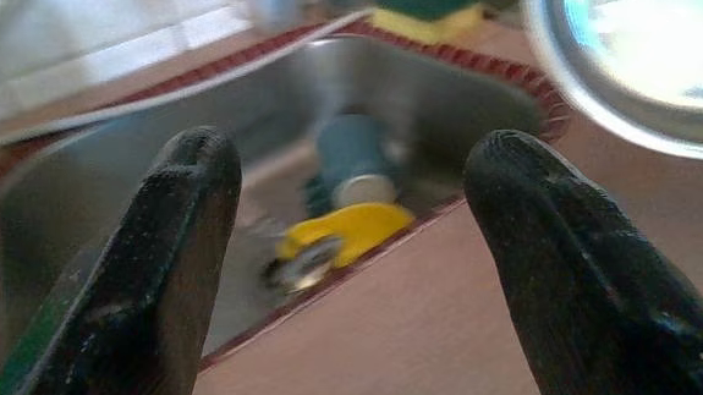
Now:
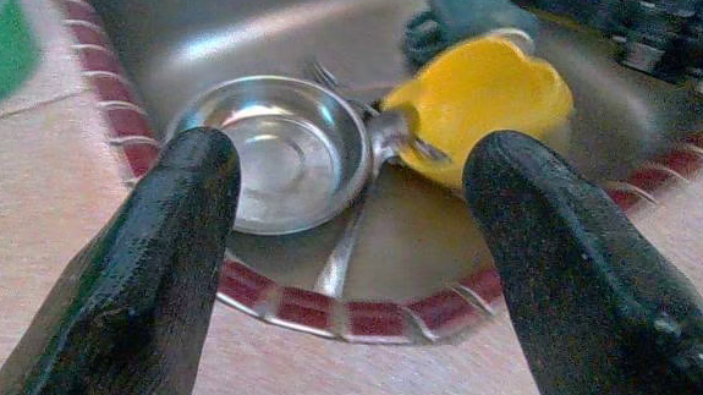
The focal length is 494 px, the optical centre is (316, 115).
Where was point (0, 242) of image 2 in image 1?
out of view
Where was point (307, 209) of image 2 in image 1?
hidden
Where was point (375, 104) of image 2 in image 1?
[268, 260]
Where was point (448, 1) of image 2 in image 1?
[327, 161]
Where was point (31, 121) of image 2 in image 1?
out of view
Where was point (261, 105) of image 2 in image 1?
hidden
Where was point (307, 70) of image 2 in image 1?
hidden
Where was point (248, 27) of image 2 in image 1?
hidden
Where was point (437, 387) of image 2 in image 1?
out of view
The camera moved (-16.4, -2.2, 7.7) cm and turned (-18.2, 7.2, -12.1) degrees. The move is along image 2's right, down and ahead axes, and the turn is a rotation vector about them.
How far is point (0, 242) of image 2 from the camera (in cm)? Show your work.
Match in image 1: out of view, so can't triangulate
Depth: about 14.5 cm
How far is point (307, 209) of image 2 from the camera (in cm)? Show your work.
Match in image 1: hidden, so can't triangulate
Depth: about 33.0 cm
